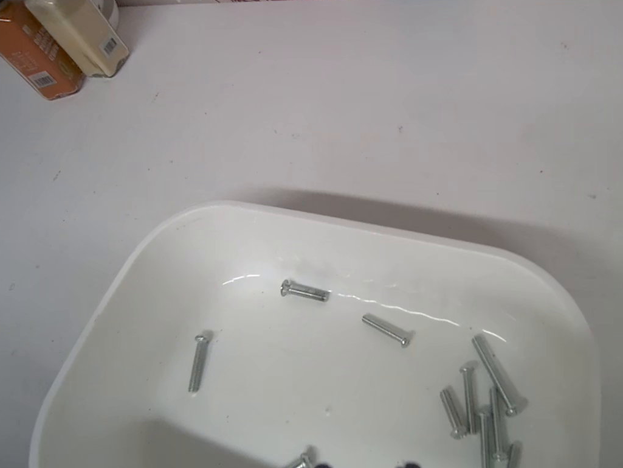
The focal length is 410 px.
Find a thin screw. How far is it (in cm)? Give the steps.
Position in the image: (289, 286)
Opposite edges: (281, 287), (328, 293)
Size in the image = √((328 − 281)² + (293 − 287)²) = 47 px
Real size ≈ 3.4 cm
Distance = focal length × real size ÷ size in the image = 410 × 3.4 ÷ 47 = 29.7 cm
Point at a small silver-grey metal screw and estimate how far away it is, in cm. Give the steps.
Position in the image: (370, 319)
Opposite edges: (361, 318), (409, 341)
Size in the image = √((409 − 361)² + (341 − 318)²) = 53 px
Real size ≈ 3.3 cm
Distance = focal length × real size ÷ size in the image = 410 × 3.3 ÷ 53 = 25.5 cm
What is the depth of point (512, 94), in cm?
34.0
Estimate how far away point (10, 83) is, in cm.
49.9
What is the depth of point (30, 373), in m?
0.29
